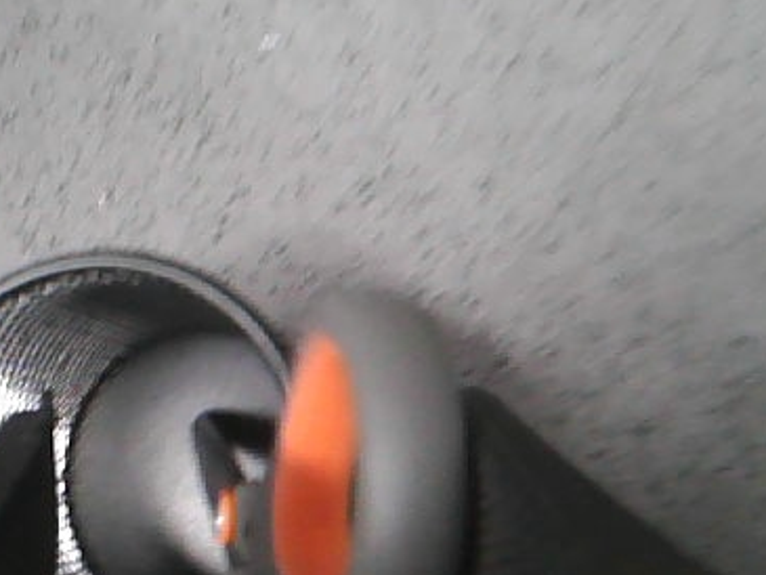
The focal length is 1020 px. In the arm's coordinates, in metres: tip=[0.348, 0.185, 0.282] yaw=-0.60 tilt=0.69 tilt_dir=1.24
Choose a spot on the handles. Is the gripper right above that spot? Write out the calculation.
Handles: pixel (380, 450)
Spot straight below the gripper: (264, 476)
Offset right in the picture ≈ 0.016 m
Offset up in the picture ≈ 0.001 m
Picture right, in the arm's axes = (cos(yaw), sin(yaw)) = (cos(-0.60), sin(-0.60)) = (0.825, -0.565)
Picture up, in the arm's axes = (-sin(yaw), cos(yaw)) = (0.565, 0.825)
Move = offset right × picture right + offset up × picture up = 0.016 × (0.825, -0.565) + 0.001 × (0.565, 0.825) = (0.014, -0.008) m
Goal = tip + move = (0.348, 0.185) + (0.014, -0.008) = (0.362, 0.177) m
Length of the move = √(0.014² + (-0.008)²) = 0.016 m
Lined up (within 0.02 m)? 0.016 < 0.02, so yes
